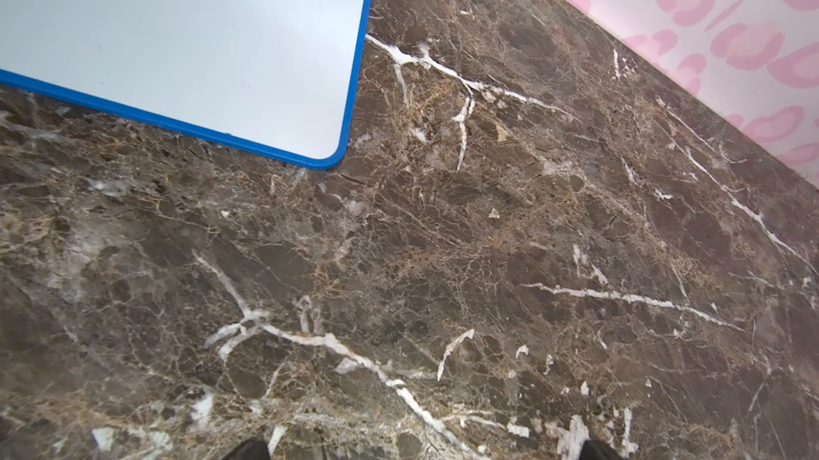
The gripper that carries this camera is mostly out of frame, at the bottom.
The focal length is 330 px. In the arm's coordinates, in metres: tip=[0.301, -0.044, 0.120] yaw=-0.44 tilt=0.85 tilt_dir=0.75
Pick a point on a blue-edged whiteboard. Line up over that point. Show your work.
Blue-edged whiteboard: pixel (226, 62)
Where the gripper would land: (349, 419)
Offset right in the image ≈ -0.094 m
Offset up in the image ≈ 0.204 m
Image right, in the arm's axes = (cos(yaw), sin(yaw)) = (cos(-0.44), sin(-0.44)) = (0.905, -0.426)
Image up, in the arm's axes = (-sin(yaw), cos(yaw)) = (0.426, 0.905)
Move = offset right × image right + offset up × image up = -0.094 × (0.905, -0.426) + 0.204 × (0.426, 0.905) = (0.002, 0.225) m
Goal = tip + move = (0.301, -0.044) + (0.002, 0.225) = (0.303, 0.181) m
Distance to move = √(0.002² + 0.225²) = 0.225 m
Lined up to begin with (within 0.02 m)? 0.225 ≥ 0.02, so no
